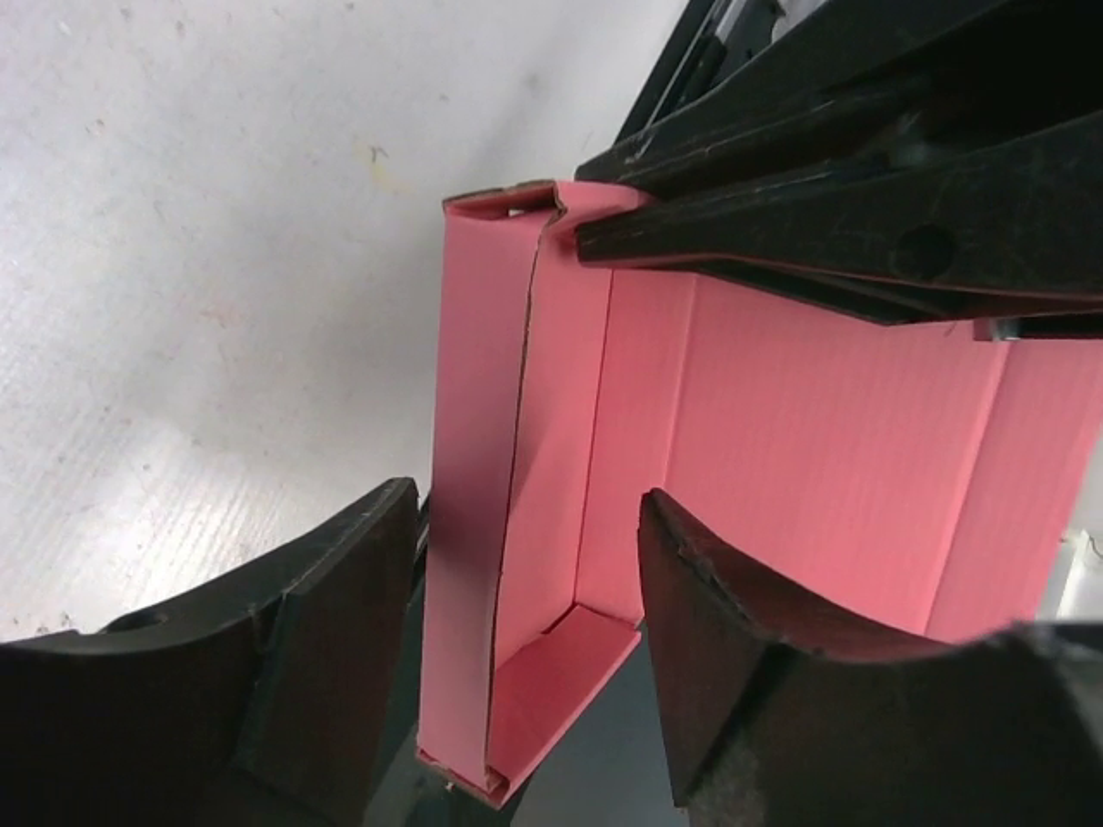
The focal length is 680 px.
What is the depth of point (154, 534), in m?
0.27
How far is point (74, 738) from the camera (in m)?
0.05
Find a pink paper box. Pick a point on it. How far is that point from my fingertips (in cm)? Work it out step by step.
Where the fingertips would meet: pixel (525, 499), depth ≈ 14.9 cm
Pink paper box: pixel (898, 466), depth ≈ 16.8 cm
Forward = object depth - fingertip depth = 16.8 - 14.9 = 1.9 cm
Right of the fingertips ≈ 9.2 cm
Down from the fingertips ≈ -0.6 cm
Straight-line distance = sqrt(forward^2 + right^2 + down^2) = sqrt(1.9^2 + 9.2^2 + (-0.6)^2) = 9.4 cm
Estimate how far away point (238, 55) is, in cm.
26.9
